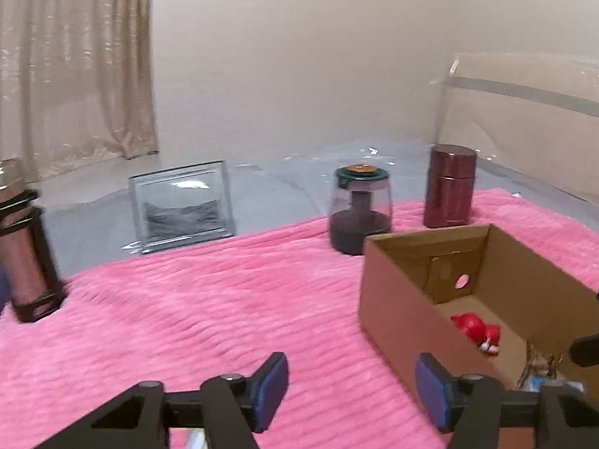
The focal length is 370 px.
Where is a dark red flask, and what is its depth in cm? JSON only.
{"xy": [451, 187], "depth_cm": 79.5}
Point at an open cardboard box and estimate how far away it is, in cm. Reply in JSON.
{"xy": [398, 292], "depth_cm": 39.8}
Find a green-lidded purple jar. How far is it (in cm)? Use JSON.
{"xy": [361, 210], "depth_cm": 69.6}
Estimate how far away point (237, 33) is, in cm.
108.6
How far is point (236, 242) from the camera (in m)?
0.74
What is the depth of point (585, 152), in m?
1.04
